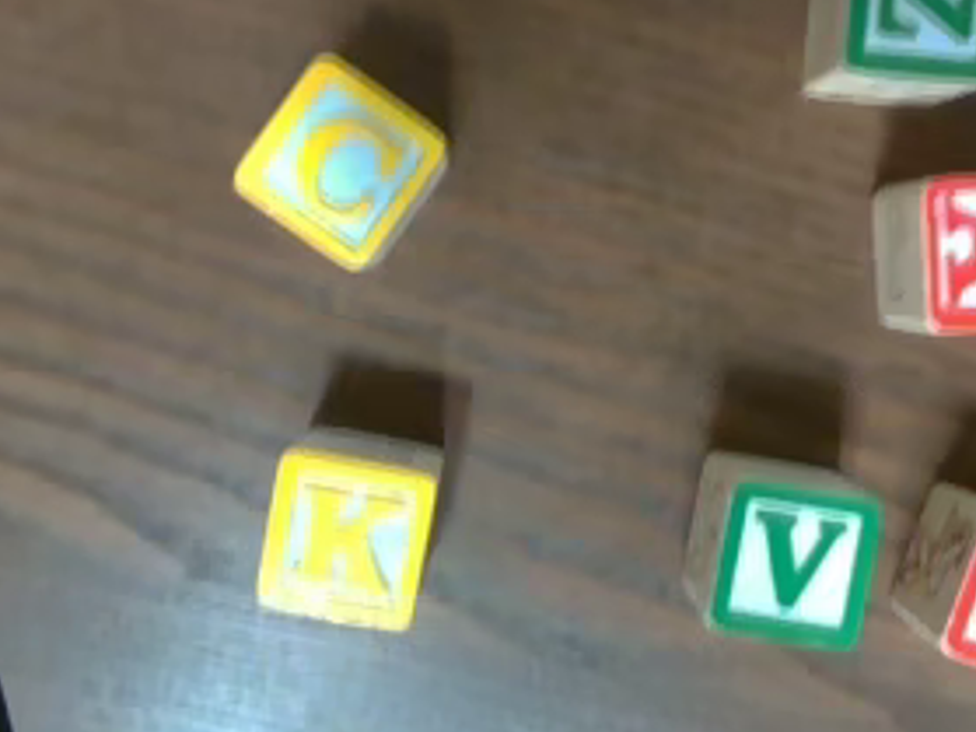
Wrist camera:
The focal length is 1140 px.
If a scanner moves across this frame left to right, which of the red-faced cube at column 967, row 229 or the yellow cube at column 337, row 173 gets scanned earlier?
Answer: the yellow cube
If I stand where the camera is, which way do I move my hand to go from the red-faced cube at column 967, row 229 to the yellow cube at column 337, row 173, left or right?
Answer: left
